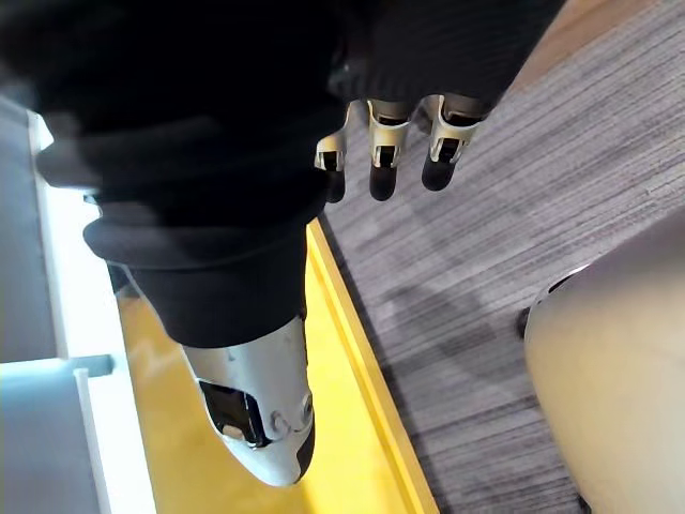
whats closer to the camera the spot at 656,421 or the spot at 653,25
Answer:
The spot at 656,421
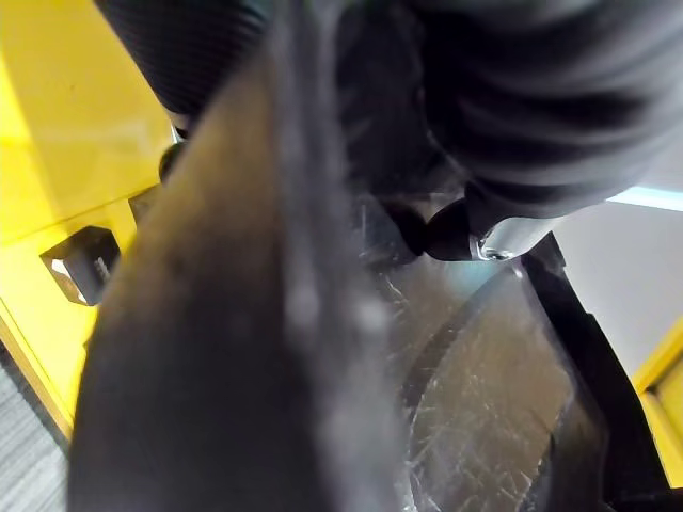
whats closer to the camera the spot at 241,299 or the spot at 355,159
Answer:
The spot at 241,299
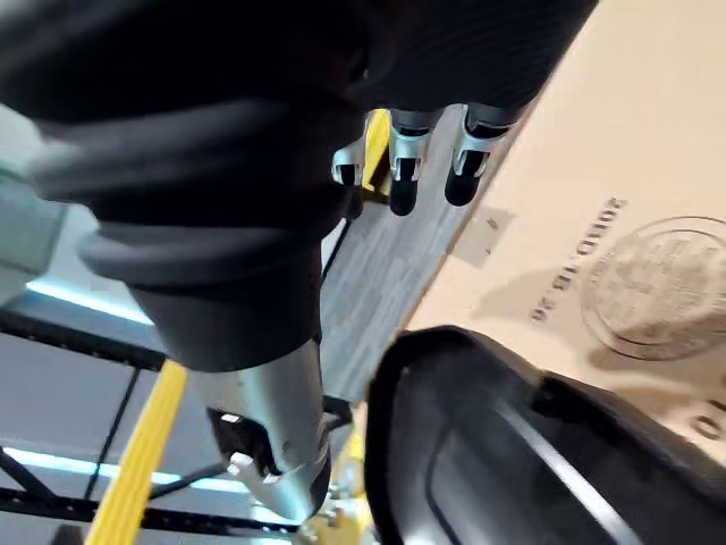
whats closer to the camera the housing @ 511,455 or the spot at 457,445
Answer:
The housing @ 511,455
